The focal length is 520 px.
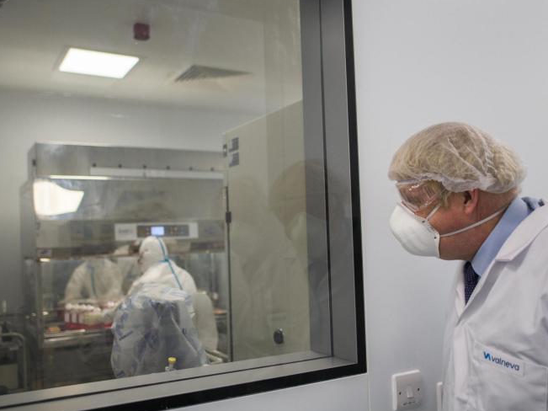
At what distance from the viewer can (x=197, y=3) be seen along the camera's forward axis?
4.77ft

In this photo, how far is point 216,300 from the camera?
76.9 inches

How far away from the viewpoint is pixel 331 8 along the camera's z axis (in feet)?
4.48

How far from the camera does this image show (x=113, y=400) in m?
1.03

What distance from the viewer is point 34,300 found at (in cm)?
155

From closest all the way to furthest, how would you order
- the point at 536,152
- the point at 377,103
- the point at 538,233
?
the point at 538,233, the point at 377,103, the point at 536,152

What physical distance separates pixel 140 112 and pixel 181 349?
3.02ft

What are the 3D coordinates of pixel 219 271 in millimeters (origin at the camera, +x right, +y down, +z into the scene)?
(-236, 282, 2229)

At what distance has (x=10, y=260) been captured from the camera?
1.35 metres

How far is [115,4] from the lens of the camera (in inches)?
57.8

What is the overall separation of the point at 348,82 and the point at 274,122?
304 mm

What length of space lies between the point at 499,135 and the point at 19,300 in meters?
1.49

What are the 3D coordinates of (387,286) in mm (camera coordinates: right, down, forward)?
(299, 214, 1393)

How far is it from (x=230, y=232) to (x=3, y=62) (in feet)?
3.06

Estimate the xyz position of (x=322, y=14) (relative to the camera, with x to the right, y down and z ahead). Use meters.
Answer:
(0.13, -0.52, 1.40)

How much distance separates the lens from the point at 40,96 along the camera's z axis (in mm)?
1534

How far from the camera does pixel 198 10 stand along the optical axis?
1481 millimetres

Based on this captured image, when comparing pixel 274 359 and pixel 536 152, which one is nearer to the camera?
pixel 274 359

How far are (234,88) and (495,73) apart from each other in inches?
32.5

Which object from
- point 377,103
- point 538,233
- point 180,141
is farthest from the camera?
point 180,141

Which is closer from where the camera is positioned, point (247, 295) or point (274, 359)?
point (274, 359)

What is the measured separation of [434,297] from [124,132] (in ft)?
3.85
